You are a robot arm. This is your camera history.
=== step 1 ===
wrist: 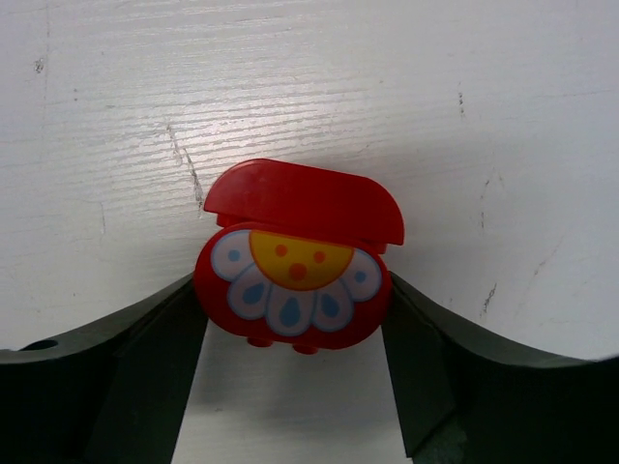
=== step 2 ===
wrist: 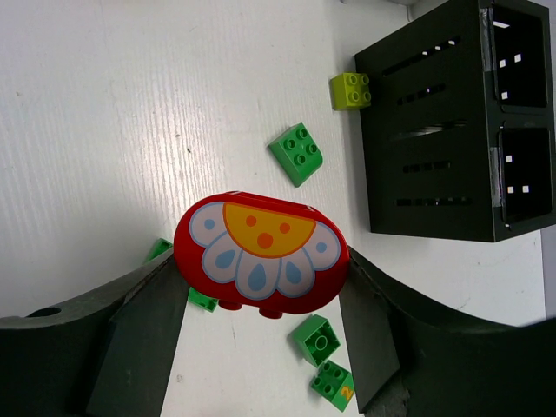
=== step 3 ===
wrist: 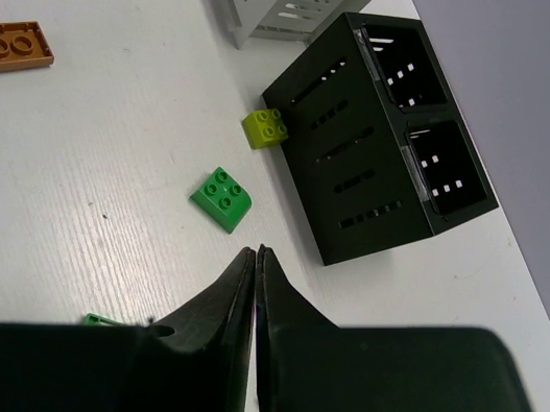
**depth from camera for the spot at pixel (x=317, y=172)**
38.2 centimetres

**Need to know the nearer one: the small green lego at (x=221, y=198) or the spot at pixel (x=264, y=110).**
the small green lego at (x=221, y=198)

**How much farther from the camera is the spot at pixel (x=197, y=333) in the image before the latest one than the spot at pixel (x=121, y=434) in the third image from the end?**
19.1 centimetres

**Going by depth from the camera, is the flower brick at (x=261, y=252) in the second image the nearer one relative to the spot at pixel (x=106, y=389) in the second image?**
no

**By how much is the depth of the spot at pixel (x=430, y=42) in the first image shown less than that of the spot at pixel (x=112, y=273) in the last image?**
15.5 centimetres

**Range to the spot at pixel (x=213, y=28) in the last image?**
41.6 centimetres

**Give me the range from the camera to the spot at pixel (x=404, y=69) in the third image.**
39.0 centimetres

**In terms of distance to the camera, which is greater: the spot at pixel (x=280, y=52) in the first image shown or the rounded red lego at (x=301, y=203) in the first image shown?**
the spot at pixel (x=280, y=52) in the first image shown

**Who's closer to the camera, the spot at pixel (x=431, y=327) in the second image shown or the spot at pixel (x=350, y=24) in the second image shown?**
the spot at pixel (x=431, y=327) in the second image shown

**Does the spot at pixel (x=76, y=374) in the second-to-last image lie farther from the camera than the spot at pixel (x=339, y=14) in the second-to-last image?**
no

